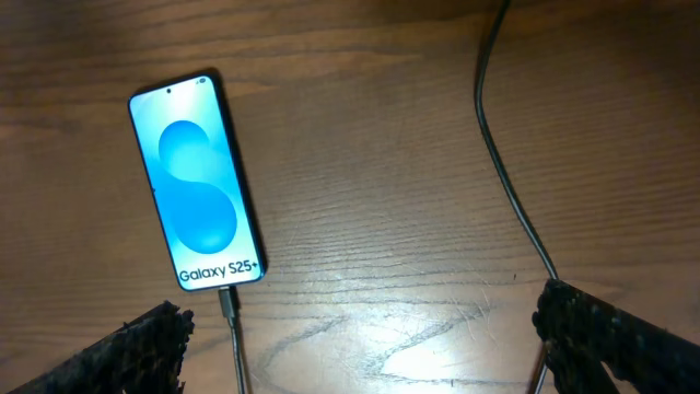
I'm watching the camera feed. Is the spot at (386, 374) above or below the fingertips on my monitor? Below
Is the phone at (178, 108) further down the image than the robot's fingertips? No
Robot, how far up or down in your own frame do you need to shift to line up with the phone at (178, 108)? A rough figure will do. Up: 21 millimeters
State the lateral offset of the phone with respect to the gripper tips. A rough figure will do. Left: 125 millimeters
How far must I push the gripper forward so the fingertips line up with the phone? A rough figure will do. Approximately 190 millimeters
